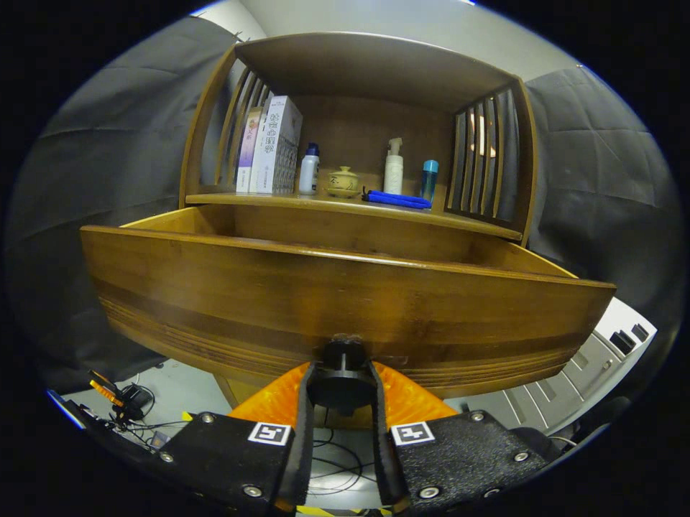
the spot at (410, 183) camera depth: 60 centimeters
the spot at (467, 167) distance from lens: 48 centimeters
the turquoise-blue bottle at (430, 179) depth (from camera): 51 centimeters
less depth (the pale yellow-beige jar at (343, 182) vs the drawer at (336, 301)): the drawer
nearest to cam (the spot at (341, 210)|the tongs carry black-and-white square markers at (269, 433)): the tongs carry black-and-white square markers at (269, 433)
